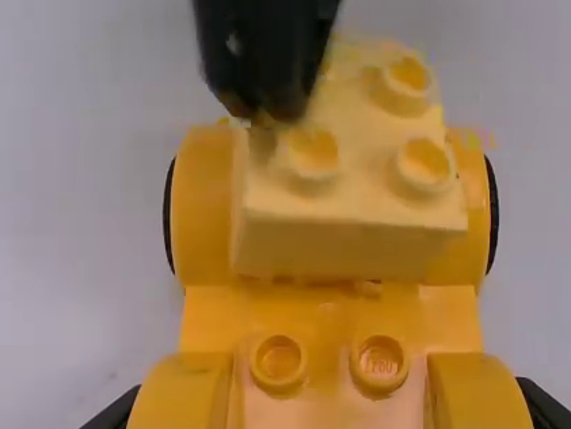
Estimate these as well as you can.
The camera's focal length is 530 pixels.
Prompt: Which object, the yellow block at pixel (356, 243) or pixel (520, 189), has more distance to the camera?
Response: pixel (520, 189)

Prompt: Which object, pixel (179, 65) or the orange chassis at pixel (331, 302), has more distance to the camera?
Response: pixel (179, 65)

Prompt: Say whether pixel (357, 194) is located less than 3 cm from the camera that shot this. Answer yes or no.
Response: no

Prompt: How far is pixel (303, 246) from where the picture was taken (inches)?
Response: 3.1 in

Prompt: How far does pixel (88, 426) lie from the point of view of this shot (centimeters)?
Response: 7.9 cm

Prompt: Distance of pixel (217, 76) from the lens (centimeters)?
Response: 6.3 cm

